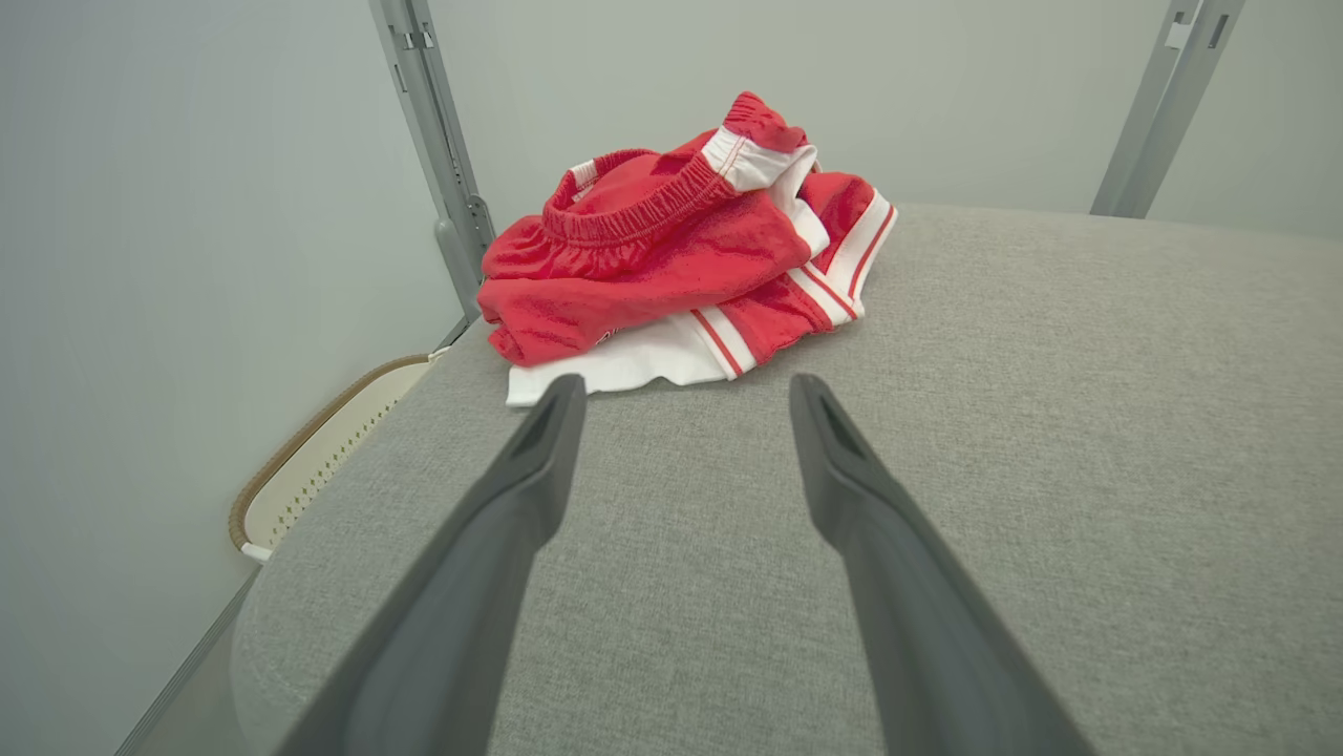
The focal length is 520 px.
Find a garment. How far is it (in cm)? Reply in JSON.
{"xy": [681, 248], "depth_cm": 27.6}
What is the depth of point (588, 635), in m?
0.191
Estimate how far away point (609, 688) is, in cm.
18.0
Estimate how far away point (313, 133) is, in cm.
56.7
